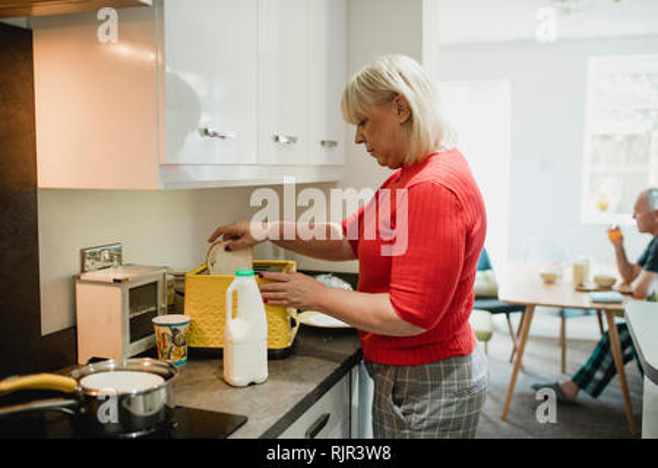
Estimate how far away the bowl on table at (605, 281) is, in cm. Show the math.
Edges: (593, 280), (616, 282)
Real span ≈ 12.9 cm
Span in pixels = √((616 − 593)² + (282 − 280)²) = 23 px
Focal length ≈ 630 px
Distance from the camera = focal length × real span / span in pixels = 630 × 12.9 / 23 = 353.3 cm
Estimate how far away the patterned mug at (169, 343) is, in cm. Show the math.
Edges: (173, 314), (173, 365)
Real span ≈ 12.7 cm
Span in pixels = 365 − 314 = 51 px
Distance from the camera = focal length × real span / span in pixels = 630 × 12.7 / 51 = 156.9 cm
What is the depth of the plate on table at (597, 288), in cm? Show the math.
Edges: (575, 288), (613, 286)
Real span ≈ 21.9 cm
Span in pixels = √((613 − 575)² + (288 − 286)²) = 38 px
Distance from the camera = focal length × real span / span in pixels = 630 × 21.9 / 38 = 363.1 cm
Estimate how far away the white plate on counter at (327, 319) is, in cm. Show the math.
Edges: (298, 318), (349, 325)
Real span ≈ 16.2 cm
Span in pixels = √((349 − 298)² + (325 − 318)²) = 51 px
Distance from the camera = focal length × real span / span in pixels = 630 × 16.2 / 51 = 200.1 cm
